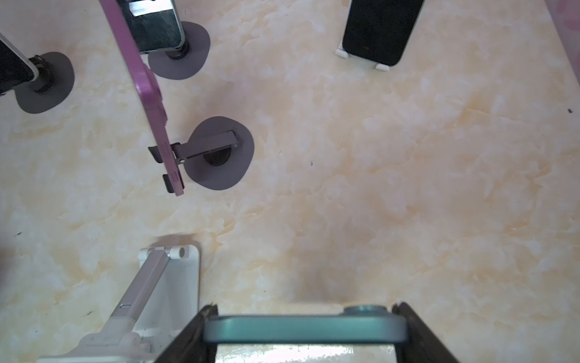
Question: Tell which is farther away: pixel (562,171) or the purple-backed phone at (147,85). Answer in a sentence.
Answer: Given pixel (562,171) and the purple-backed phone at (147,85), the farther one from the lens is pixel (562,171).

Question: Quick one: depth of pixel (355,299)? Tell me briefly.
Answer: Looking through the camera, pixel (355,299) is about 0.231 m away.

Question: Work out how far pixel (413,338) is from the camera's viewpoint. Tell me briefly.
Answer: The scene depth at pixel (413,338) is 0.072 m.

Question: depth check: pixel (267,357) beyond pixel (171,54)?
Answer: no

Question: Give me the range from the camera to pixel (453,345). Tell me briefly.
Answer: The distance from the camera to pixel (453,345) is 0.212 m.

